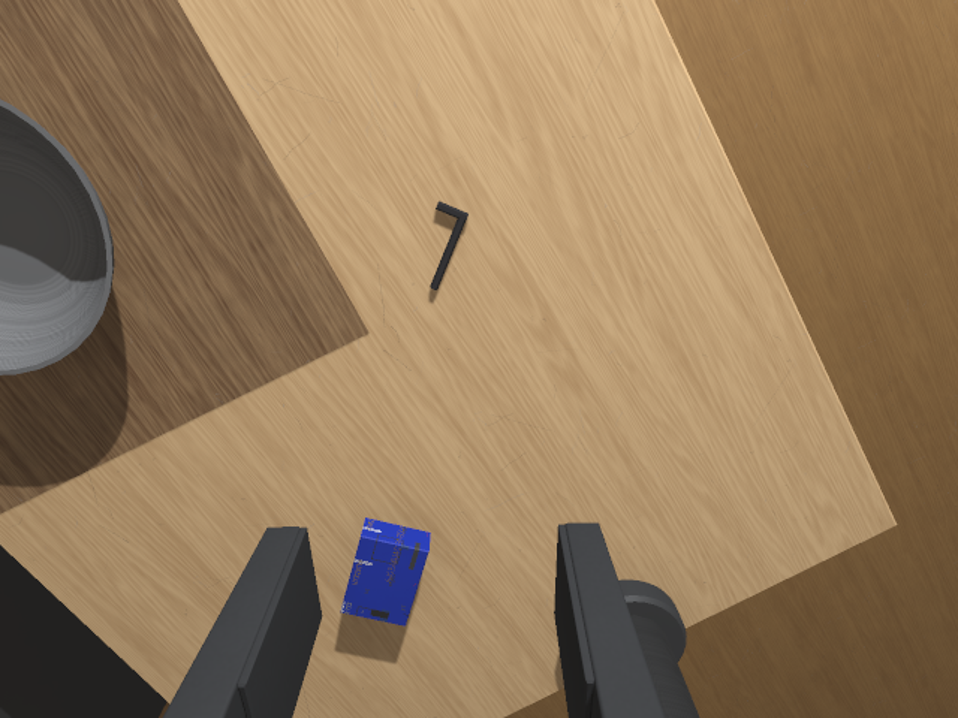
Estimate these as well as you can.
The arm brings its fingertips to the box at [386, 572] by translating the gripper six centimetres to the left, twenty-three centimetres down and twenty-four centimetres forward.
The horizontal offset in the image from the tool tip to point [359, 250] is seven centimetres to the left.
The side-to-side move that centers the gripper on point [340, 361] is eight centimetres to the left.
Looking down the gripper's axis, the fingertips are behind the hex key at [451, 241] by twenty-eight centimetres.
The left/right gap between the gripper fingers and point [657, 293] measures twelve centimetres to the right.
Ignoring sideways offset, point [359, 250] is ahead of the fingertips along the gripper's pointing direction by twenty-eight centimetres.
